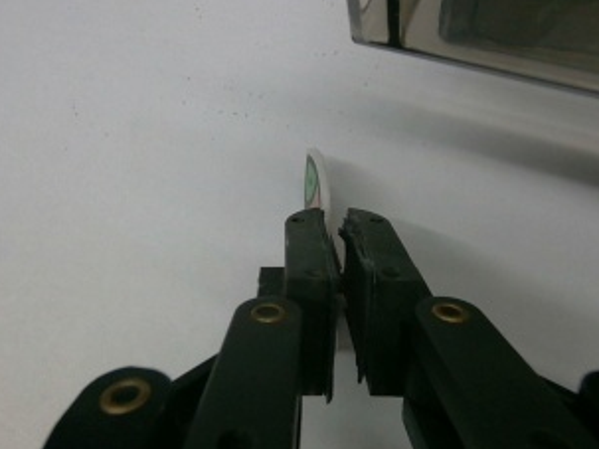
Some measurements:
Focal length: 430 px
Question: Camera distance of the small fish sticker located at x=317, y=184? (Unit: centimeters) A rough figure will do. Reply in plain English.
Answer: It's about 11 cm away.

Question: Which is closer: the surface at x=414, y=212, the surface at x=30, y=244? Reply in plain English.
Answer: The surface at x=414, y=212 is nearer.

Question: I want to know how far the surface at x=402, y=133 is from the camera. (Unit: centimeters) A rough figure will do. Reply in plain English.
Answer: The depth is 13 cm.

